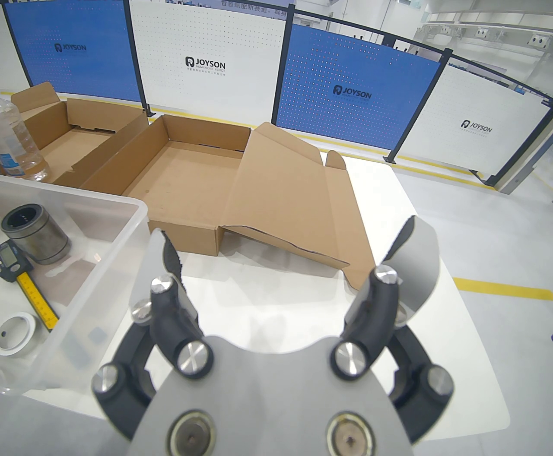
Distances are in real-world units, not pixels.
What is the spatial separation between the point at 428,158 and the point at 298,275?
115.31 inches

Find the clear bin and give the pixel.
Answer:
[107, 259]

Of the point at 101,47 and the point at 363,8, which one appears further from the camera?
the point at 363,8

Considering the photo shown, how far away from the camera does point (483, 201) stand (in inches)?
85.44

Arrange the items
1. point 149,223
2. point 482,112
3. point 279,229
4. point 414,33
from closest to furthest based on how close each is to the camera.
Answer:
point 149,223, point 279,229, point 482,112, point 414,33

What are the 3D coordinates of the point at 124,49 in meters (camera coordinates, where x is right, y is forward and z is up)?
(-1.510, 1.897, 1.705)

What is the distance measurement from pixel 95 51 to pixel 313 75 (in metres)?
2.257

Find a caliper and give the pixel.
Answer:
(14,259)

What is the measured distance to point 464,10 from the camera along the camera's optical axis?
227.8 centimetres

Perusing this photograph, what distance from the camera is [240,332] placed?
253 mm

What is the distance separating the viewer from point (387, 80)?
1938mm

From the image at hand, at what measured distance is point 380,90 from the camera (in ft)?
6.579

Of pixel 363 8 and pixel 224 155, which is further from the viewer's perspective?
pixel 363 8

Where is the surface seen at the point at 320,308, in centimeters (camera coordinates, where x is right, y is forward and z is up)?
(6.4, 29.0, -12.5)

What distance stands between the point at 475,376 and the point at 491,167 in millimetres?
3352

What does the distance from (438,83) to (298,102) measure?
1.373m

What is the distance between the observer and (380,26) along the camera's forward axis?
7.401 ft

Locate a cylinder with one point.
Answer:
(35, 233)

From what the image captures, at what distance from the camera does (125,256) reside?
212 millimetres

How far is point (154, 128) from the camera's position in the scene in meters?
0.447
